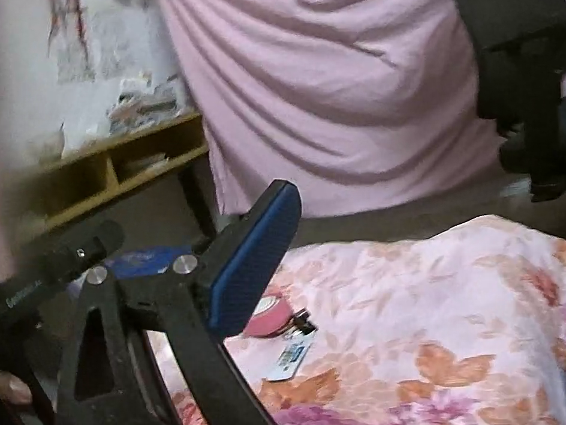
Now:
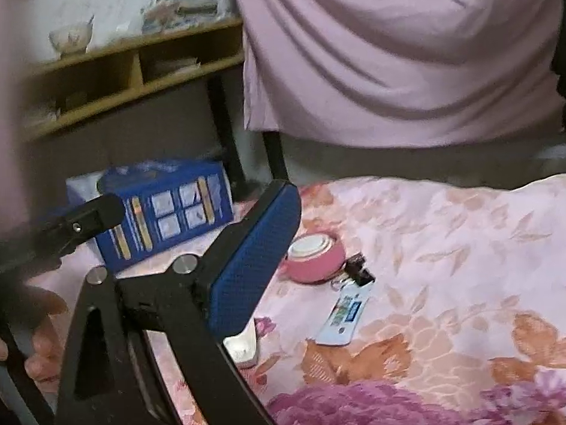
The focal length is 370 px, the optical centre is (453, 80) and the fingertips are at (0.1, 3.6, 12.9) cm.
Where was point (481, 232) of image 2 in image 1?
[399, 278]
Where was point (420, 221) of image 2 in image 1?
[350, 276]
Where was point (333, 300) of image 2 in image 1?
[283, 347]
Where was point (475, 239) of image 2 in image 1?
[395, 286]
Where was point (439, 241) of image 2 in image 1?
[366, 290]
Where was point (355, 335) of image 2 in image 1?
[298, 372]
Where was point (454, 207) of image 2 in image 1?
[377, 260]
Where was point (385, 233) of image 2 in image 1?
[324, 289]
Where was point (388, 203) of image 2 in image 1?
[326, 264]
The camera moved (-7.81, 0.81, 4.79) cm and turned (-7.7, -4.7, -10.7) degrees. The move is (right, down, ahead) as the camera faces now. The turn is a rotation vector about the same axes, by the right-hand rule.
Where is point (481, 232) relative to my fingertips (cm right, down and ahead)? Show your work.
In image 1: (399, 278)
Lens distortion: too large to triangulate
Estimated depth ≈ 29.1 cm
Right of the camera ≈ 2.4 cm
Down from the camera ≈ 12.7 cm
From the fingertips = (right, down, depth) - fingertips = (2.4, 12.7, 29.1) - (0.1, 3.6, 12.9) = (2.3, 9.1, 16.2) cm
Between the fingers? no
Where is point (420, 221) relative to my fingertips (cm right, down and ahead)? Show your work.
In image 1: (350, 276)
Lens distortion: too large to triangulate
Estimated depth ≈ 31.4 cm
Right of the camera ≈ -3.0 cm
Down from the camera ≈ 12.7 cm
From the fingertips = (right, down, depth) - fingertips = (-3.0, 12.7, 31.4) - (0.1, 3.6, 12.9) = (-3.1, 9.1, 18.5) cm
Between the fingers? no
